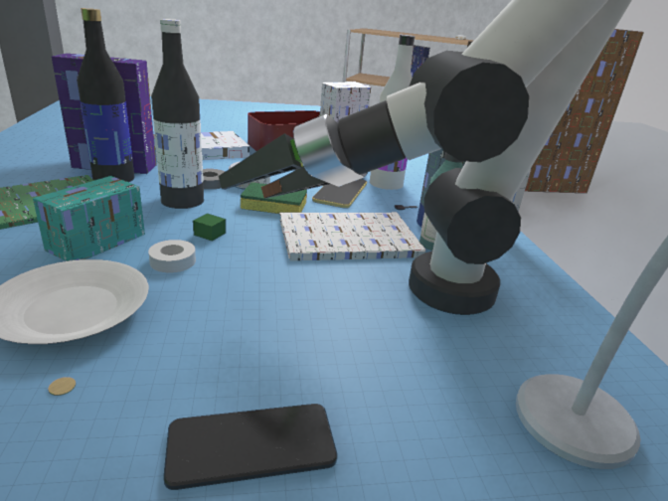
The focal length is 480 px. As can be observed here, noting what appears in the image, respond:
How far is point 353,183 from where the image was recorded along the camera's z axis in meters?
1.013

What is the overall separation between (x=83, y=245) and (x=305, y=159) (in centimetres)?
37.5

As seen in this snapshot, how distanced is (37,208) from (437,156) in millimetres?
601

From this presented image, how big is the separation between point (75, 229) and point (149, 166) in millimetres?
383

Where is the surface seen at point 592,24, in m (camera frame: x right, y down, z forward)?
(0.267, -0.233, 0.489)

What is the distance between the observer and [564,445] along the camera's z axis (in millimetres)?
425

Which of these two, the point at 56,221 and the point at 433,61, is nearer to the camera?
the point at 433,61

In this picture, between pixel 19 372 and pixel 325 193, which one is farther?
pixel 325 193

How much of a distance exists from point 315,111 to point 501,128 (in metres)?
0.914

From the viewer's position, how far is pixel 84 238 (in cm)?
65.4

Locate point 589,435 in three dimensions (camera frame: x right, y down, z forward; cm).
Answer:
(23.5, 17.0, 43.5)

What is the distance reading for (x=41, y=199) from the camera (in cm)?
63.7

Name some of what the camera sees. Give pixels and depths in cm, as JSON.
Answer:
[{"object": "box", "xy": [89, 218], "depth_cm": 65.1}, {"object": "bottle", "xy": [177, 125], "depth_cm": 77.6}, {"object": "block", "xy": [209, 227], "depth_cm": 73.5}, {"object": "sponge", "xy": [273, 204], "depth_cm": 85.0}]

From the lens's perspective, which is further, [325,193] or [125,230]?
[325,193]

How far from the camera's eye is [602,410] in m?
0.466

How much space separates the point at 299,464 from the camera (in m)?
0.394

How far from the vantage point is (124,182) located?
2.347 feet

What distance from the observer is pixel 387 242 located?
765 mm
